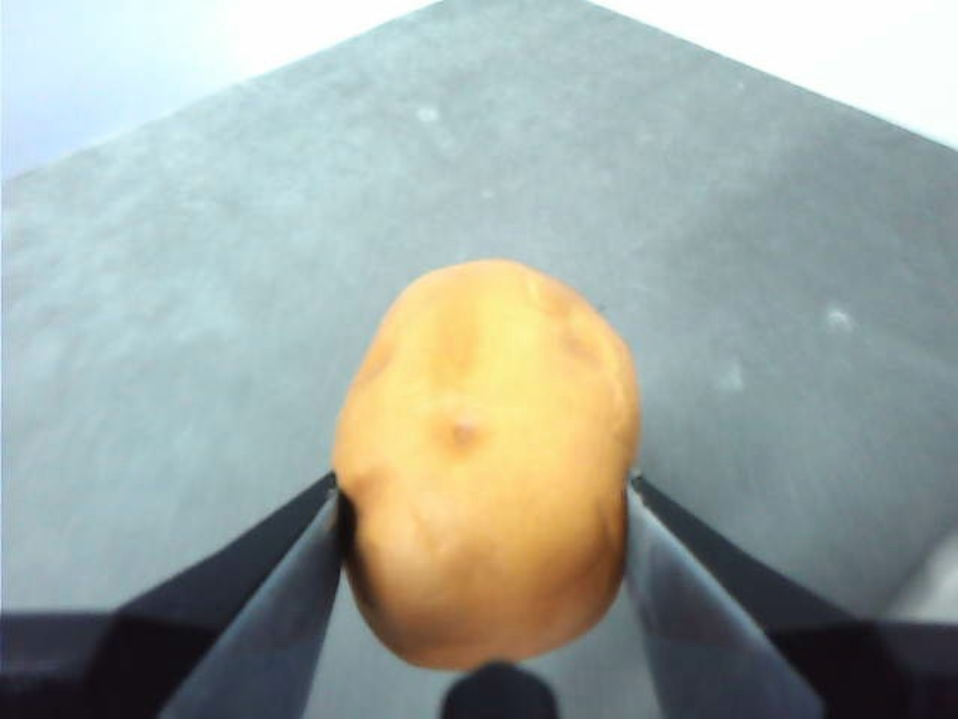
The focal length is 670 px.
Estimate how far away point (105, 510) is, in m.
0.280
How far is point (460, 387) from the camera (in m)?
0.114
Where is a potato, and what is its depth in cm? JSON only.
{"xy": [487, 430], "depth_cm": 10.9}
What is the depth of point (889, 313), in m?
0.337
